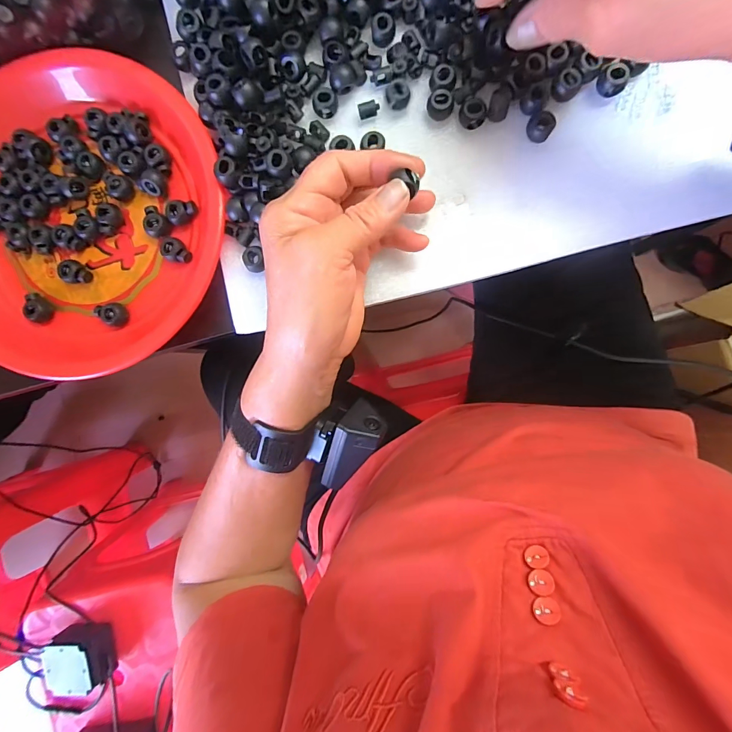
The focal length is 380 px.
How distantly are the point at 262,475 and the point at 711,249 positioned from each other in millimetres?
1153

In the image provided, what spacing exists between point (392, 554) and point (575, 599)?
101mm

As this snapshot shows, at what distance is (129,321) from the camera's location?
0.949 ft

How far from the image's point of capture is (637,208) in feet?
0.826

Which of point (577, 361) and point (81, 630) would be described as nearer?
point (577, 361)

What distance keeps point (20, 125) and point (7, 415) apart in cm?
74.1

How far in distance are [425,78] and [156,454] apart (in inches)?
46.56

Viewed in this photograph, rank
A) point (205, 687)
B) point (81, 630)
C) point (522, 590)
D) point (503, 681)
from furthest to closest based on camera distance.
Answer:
point (81, 630) → point (205, 687) → point (522, 590) → point (503, 681)

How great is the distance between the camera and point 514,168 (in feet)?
0.839

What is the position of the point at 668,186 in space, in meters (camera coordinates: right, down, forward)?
(0.199, -0.118, 0.247)

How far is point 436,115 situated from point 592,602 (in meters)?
0.301

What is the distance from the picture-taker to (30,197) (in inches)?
11.07

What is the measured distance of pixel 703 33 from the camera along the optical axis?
0.514 feet

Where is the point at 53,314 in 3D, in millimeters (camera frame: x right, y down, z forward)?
(-246, -40, 295)

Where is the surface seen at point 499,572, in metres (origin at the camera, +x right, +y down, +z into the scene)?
(0.074, 0.115, 0.209)

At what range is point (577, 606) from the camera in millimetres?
185

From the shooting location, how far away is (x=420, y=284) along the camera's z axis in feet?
0.878

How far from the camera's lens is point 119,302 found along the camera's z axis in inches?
11.22

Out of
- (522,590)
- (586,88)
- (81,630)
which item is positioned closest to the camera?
(522,590)

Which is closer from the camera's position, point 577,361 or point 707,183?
point 707,183

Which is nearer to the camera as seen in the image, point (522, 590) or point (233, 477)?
point (522, 590)

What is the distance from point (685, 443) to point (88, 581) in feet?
2.942

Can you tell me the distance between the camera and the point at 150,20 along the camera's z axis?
284 mm
